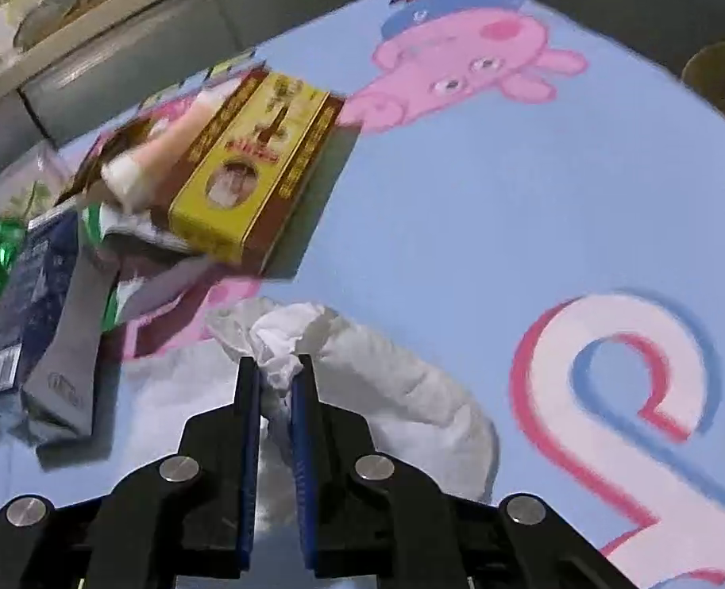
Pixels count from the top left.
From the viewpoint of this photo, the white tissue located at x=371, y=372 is 14.3 cm away.
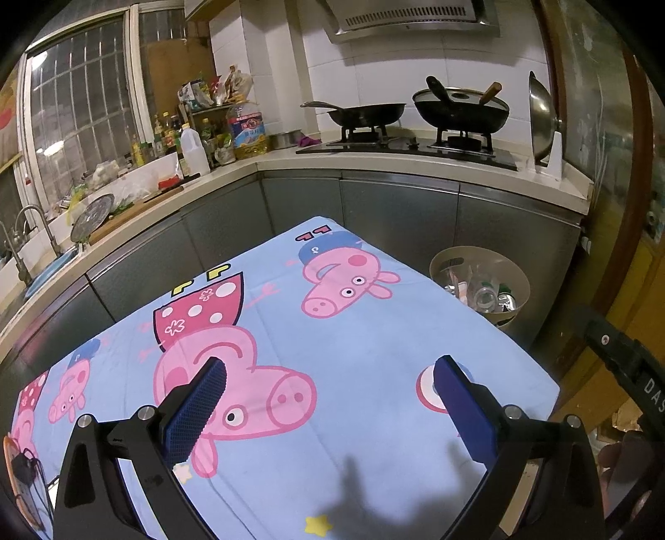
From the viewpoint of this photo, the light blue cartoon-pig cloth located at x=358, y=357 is 31.3 cm away.
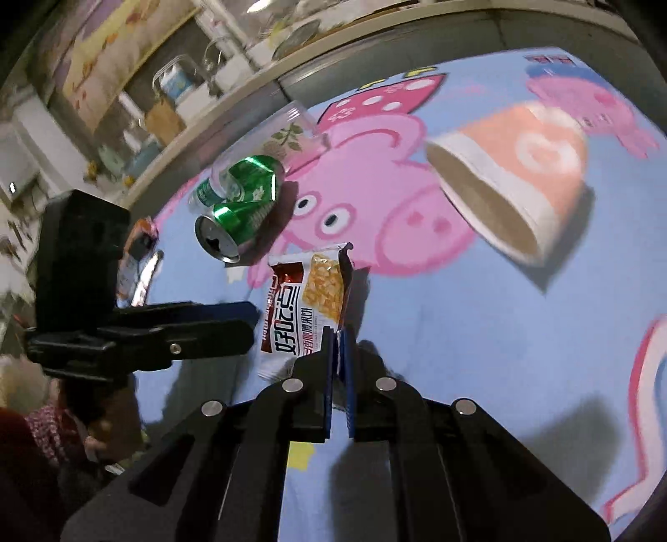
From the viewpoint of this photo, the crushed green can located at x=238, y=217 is 20.4 cm away.
